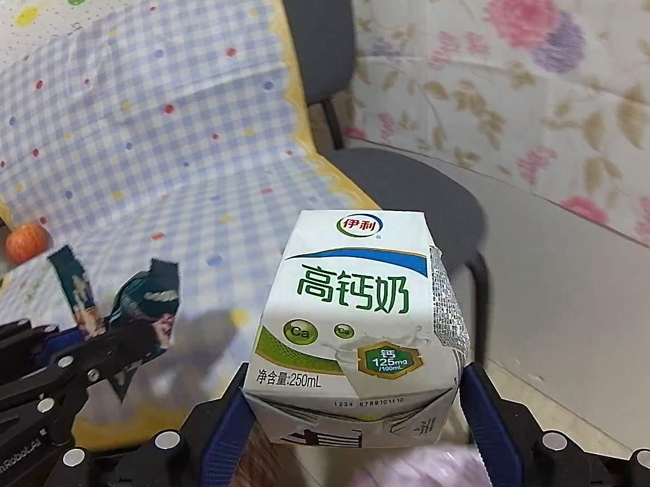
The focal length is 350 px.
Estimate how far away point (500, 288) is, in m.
0.63
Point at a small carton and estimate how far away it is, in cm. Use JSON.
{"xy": [360, 354], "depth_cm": 11.1}
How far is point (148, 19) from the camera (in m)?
0.36
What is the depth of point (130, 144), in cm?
43.6
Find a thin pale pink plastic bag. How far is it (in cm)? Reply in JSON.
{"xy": [433, 479], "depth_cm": 32.8}
